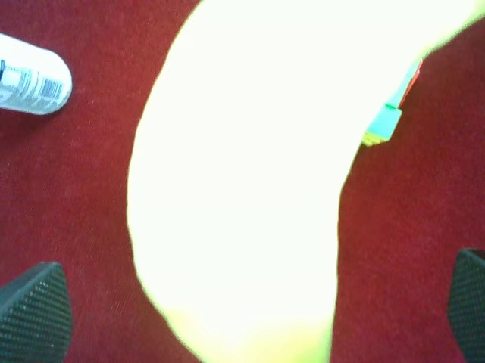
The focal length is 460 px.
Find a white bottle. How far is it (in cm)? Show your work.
Pixel: (35, 79)
Opposite edges: (35, 46), (35, 113)
Size in pixels = 113 - 46 = 67 px
Real size: about 4.9 cm
Distance = focal length * real size / size in pixels = 460 * 4.9 / 67 = 33.6 cm
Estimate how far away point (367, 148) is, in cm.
32.5
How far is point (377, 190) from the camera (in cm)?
32.4
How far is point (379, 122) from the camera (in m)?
0.268
